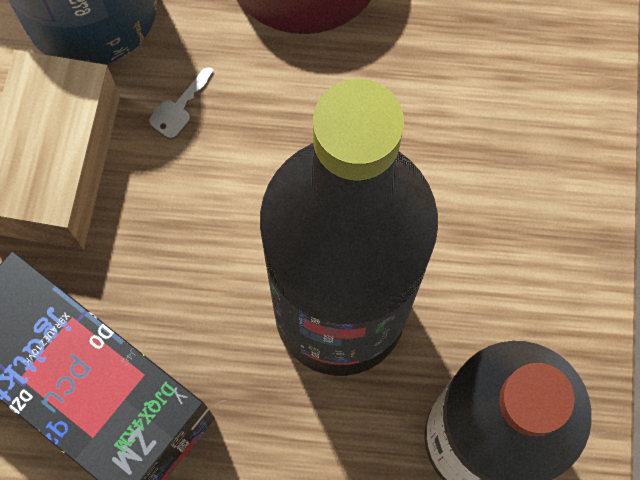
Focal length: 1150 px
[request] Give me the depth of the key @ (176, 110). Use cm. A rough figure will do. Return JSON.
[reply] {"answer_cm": 70}
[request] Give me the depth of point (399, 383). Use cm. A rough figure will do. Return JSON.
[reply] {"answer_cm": 66}
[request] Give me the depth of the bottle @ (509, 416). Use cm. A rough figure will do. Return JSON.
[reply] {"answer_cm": 49}
